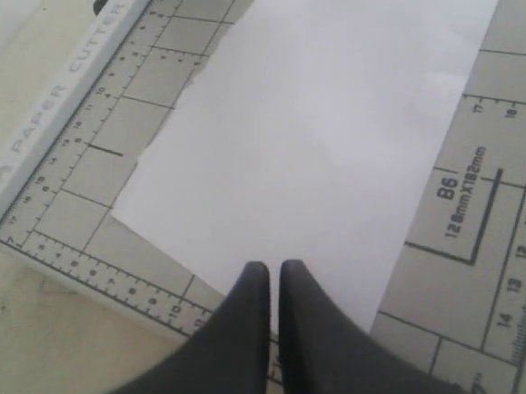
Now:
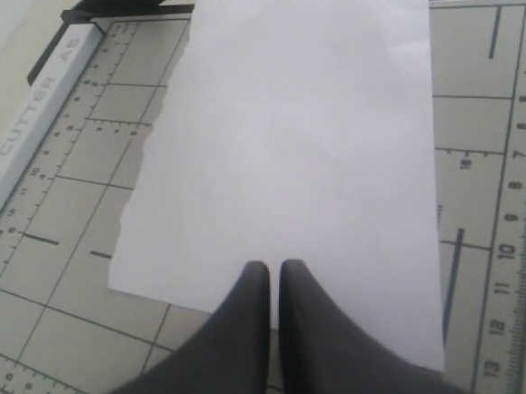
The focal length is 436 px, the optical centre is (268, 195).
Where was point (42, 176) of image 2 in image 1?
[107, 95]
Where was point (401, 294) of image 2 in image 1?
[439, 219]
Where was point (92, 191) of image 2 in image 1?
[155, 111]
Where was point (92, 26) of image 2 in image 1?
out of view
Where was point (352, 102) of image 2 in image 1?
[409, 50]
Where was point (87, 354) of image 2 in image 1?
[148, 248]
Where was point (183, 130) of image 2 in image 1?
[244, 64]
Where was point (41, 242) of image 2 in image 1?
[106, 153]
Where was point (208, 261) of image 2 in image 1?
[262, 180]
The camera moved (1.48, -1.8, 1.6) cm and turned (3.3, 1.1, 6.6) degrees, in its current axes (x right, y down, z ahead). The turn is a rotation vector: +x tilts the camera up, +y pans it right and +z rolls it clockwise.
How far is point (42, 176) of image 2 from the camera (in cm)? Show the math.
Match in image 1: (107, 95)
Lens distortion: small
Corrected for the turn = (107, 95) rotated by (-3.3, -1.1, -6.6) degrees = (90, 140)
Shift in x = 90 − 42 = 48 px
Pixels from centre = 90 − 268 = -178 px
Depth = (focal length × move right − pixels from centre × move ahead) ÷ shift = (436 × 1.48 − (-178) × 1.6) ÷ 48 = (645.28 − (-284.8)) ÷ 48 = 930.08 ÷ 48 = 19.4 cm
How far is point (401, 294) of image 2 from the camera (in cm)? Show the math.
Match in image 1: (439, 219)
Lens distortion: small
Corrected for the turn = (439, 219) rotated by (-3.3, -1.1, -6.6) degrees = (433, 225)
Shift in y = 225 − 294 = -69 px
Pixels from centre = 225 − 195 = 30 px
Depth = (focal length × move down − pixels from centre × move ahead) ÷ shift = (436 × (-1.8) − 30 × 1.6) ÷ (-69) = (-784.8 − 48) ÷ (-69) = -832.8 ÷ (-69) = 12.1 cm
